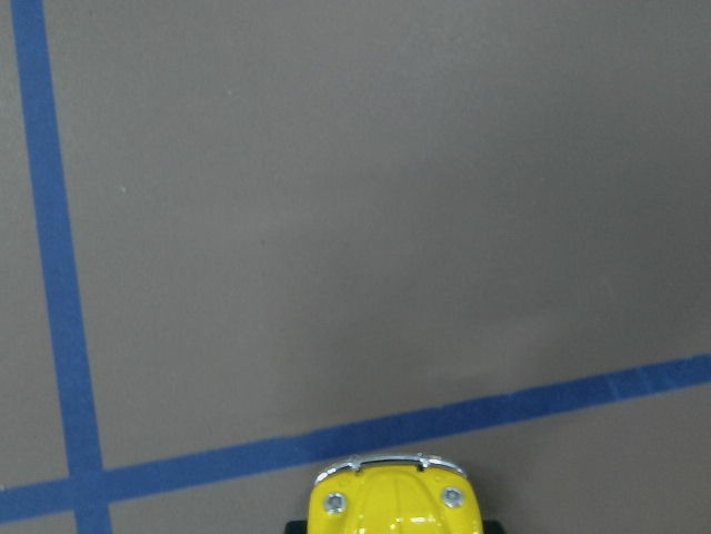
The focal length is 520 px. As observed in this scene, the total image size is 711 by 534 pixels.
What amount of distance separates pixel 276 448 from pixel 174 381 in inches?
1.56

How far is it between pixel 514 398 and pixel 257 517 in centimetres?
9.4

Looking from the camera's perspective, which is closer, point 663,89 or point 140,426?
point 140,426

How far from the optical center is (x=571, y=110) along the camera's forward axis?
0.619 ft

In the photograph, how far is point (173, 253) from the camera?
17.1 cm

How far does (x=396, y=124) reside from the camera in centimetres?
18.2

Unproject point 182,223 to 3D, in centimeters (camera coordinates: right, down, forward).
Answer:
(-5.8, -1.5, 17.3)

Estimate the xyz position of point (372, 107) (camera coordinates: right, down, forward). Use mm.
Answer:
(6, -57, 182)

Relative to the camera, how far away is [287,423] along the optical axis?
0.169 metres

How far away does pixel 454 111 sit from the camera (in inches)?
7.28

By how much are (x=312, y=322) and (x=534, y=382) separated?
0.079 meters

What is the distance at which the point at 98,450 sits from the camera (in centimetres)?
16.3

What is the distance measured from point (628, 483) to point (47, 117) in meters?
0.233

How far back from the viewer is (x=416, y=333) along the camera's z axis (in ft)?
0.577

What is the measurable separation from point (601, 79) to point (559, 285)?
7.9 cm

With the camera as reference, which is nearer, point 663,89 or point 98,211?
point 98,211

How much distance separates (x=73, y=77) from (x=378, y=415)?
154mm

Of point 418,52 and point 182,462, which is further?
point 418,52

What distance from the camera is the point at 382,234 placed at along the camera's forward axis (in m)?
0.178

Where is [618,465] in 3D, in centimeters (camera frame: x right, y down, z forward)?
(9.0, 6.8, 17.7)

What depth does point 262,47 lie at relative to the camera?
0.593ft
